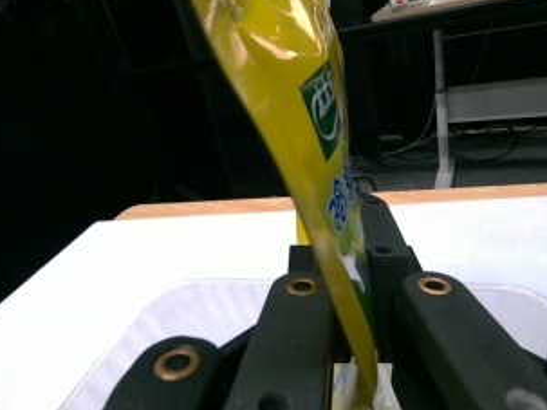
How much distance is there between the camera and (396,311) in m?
0.076

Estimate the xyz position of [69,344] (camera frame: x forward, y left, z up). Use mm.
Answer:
(391, 193, -133)

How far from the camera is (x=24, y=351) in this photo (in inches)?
15.83

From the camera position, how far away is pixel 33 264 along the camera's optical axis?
50.04 inches

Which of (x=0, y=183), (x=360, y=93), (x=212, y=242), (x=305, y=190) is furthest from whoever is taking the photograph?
(x=360, y=93)

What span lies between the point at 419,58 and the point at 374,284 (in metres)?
1.894

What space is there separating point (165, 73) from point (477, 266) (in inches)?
48.71

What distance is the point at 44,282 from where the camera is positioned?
50.1 cm

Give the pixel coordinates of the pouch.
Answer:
(291, 93)

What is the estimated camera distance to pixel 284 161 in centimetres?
5.9

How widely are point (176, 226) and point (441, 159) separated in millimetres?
1357

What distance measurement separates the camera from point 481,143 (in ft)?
5.924

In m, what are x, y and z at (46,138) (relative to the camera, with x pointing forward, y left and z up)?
(1.292, 0.703, 0.208)

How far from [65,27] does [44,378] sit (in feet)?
4.172

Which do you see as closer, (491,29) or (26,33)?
(26,33)

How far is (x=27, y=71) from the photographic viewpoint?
1237 millimetres

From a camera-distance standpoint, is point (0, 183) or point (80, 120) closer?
point (0, 183)

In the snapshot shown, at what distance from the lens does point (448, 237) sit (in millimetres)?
360
